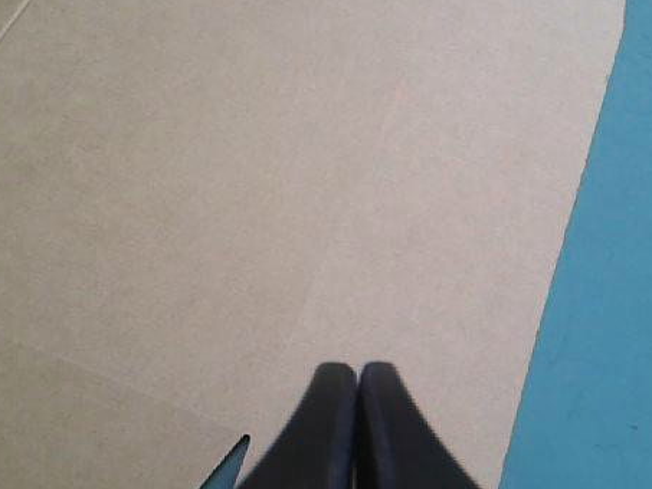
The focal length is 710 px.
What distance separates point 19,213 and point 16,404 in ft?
0.268

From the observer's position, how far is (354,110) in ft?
1.138

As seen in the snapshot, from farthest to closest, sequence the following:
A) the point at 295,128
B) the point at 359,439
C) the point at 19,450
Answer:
the point at 295,128, the point at 19,450, the point at 359,439

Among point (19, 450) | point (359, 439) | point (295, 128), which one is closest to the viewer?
point (359, 439)

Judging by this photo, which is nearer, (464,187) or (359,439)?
(359,439)

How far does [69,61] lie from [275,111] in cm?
10.0

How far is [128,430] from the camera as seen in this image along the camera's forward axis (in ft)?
0.929

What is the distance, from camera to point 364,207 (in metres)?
0.328

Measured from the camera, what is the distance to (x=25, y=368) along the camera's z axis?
28.9 cm

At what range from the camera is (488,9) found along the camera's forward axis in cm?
37.8

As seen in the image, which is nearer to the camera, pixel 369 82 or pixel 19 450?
pixel 19 450

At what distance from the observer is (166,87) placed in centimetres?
34.1

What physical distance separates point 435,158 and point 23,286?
0.628ft

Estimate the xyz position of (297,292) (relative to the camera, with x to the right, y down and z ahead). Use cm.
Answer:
(-1.2, 2.1, 31.0)

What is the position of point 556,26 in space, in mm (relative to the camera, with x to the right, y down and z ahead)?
(124, -117, 378)

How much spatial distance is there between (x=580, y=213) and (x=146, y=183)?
204 mm

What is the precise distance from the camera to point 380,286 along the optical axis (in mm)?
315

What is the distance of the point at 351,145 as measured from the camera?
339 millimetres

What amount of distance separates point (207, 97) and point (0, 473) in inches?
7.18

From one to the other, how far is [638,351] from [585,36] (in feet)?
0.562

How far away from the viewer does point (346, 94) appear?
350 mm

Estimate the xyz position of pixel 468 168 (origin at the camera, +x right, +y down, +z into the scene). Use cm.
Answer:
(6.9, -3.7, 34.1)
